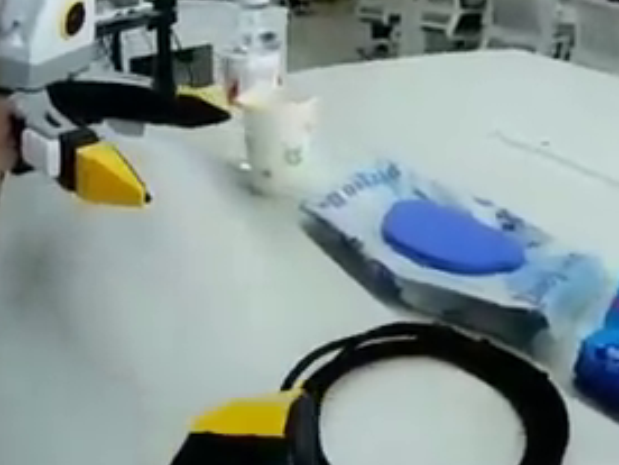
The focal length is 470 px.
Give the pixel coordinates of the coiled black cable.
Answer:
(416, 457)

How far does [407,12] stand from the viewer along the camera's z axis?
4.146m

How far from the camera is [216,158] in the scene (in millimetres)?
525

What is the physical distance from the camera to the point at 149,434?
0.224 meters

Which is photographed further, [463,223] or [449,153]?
[449,153]

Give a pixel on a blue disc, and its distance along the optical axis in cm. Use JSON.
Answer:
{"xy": [449, 245], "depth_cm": 31.1}

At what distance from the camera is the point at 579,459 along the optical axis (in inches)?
7.02

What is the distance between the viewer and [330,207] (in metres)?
0.376

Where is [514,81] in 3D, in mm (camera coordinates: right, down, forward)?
(375, -286, 802)

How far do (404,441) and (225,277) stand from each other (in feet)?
0.576

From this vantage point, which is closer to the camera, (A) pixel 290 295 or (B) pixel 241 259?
(A) pixel 290 295

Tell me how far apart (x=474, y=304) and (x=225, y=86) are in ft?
1.063

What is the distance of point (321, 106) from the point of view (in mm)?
677

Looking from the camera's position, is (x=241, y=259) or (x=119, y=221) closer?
(x=241, y=259)

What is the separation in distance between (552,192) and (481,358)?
0.816 ft

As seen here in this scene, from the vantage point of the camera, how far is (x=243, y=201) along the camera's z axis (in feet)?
1.421

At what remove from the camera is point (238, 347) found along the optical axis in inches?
10.86

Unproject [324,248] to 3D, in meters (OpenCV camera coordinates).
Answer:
(0.011, 0.012, 0.359)

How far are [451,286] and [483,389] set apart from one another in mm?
65
